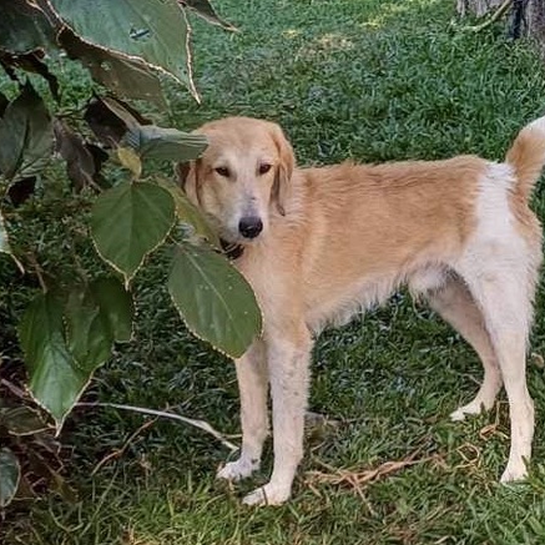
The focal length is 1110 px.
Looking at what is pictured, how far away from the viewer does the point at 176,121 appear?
5835 millimetres

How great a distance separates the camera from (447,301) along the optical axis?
3.46m

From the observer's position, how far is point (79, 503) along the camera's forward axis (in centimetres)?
292

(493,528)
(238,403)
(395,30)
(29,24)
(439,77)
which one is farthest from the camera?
(395,30)

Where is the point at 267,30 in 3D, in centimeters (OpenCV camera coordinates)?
(-3, -179, 833)

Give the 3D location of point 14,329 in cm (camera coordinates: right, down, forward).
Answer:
(-84, 19, 371)

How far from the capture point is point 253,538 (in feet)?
9.22

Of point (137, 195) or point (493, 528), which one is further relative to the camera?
point (493, 528)

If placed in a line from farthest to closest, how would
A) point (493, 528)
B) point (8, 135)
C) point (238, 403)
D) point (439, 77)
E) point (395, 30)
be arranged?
point (395, 30) > point (439, 77) > point (238, 403) > point (493, 528) > point (8, 135)

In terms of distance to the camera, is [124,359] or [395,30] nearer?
[124,359]

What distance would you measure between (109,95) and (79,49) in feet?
1.27

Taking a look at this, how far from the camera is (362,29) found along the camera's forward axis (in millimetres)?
8175

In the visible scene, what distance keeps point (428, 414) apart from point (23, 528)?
1.25m

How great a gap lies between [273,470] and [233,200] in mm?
752

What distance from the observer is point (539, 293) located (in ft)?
12.9

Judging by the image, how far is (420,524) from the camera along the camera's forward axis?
2.82 meters

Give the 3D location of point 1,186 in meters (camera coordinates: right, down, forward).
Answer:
(-0.73, -0.23, 3.09)

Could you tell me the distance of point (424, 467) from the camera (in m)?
3.08

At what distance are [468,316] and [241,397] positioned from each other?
0.78m

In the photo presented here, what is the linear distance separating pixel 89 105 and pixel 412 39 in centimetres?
564

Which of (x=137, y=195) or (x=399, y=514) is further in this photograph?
(x=399, y=514)

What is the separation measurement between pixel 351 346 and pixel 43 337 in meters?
2.15

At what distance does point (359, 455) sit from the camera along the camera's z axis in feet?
10.4
